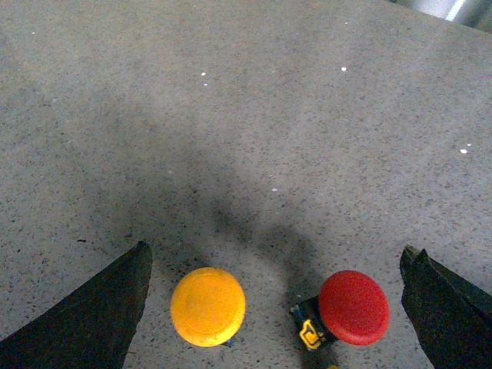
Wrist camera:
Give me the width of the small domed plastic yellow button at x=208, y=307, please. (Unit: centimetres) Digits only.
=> 3.7
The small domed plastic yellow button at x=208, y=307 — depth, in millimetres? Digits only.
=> 147
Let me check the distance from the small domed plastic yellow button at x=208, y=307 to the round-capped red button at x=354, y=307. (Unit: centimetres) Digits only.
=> 7.4
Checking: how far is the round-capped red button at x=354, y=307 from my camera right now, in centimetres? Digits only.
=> 15.7
